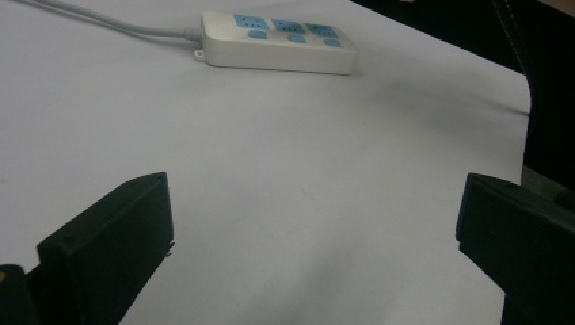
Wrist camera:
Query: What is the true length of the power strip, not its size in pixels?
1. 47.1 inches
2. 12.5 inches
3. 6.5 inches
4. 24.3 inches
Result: 3
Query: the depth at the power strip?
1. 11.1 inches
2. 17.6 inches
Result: 1
